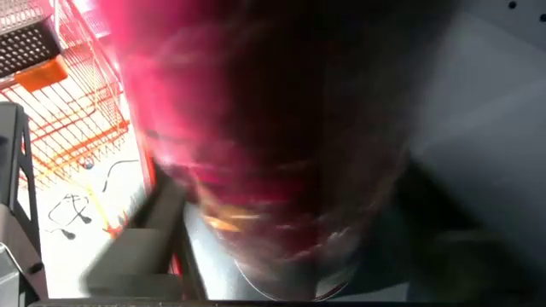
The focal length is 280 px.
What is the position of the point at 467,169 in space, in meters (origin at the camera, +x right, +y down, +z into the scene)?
(0.124, 0.010, 0.176)

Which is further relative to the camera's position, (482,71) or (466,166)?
(482,71)

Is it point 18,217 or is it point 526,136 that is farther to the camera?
point 18,217

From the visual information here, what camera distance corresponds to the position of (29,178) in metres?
0.40

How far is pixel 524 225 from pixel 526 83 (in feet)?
0.38

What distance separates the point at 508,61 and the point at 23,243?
522mm

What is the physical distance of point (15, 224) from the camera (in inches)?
13.06

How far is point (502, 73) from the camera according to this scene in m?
0.21

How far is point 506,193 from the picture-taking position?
163mm

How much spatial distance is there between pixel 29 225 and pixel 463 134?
0.47m

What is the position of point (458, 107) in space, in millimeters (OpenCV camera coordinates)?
(138, -34, 205)

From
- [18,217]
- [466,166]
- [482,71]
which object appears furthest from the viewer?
[18,217]

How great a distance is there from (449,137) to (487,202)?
0.161ft

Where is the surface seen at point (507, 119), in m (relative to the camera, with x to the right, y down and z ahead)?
(0.164, -0.023, 0.193)

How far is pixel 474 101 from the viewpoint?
0.21 metres

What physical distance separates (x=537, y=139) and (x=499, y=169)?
0.04m

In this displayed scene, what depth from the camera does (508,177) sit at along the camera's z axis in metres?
0.17

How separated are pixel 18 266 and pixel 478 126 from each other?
18.18 inches

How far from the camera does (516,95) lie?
20.3 centimetres

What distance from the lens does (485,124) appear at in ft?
0.63

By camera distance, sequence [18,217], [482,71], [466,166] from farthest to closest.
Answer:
[18,217] → [482,71] → [466,166]

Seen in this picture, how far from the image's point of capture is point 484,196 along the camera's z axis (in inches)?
6.48
